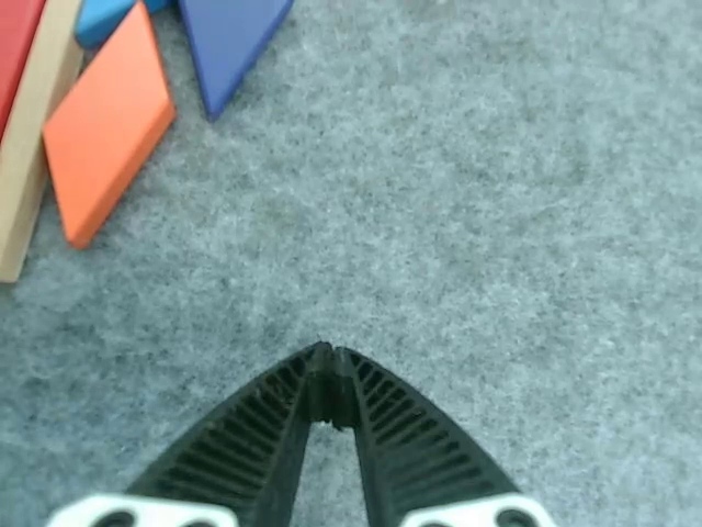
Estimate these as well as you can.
[request] In three-dimensional space, how far apart are the spot at pixel <496, 312> and the spot at pixel <466, 357>?
[reply] 1.6 centimeters
[request] In three-dimensional space, how far apart are the spot at pixel <42, 219> and the spot at pixel <323, 373>?
[reply] 9.3 centimeters
[request] In three-dimensional space, how far apart are the spot at pixel <238, 286> and the spot at pixel <258, 210>?
[reply] 2.3 centimeters
